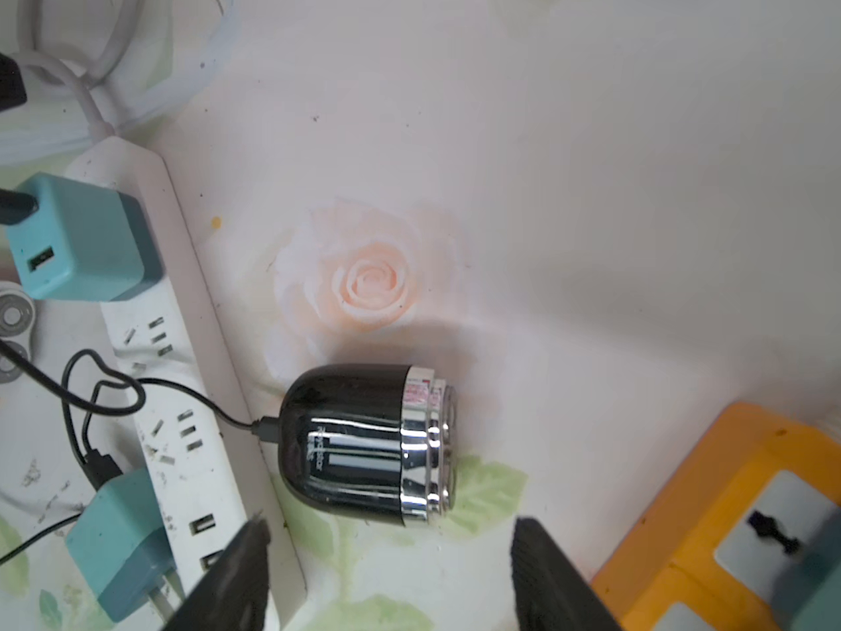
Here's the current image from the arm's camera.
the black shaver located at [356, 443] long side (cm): 7.5
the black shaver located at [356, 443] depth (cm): 16.7
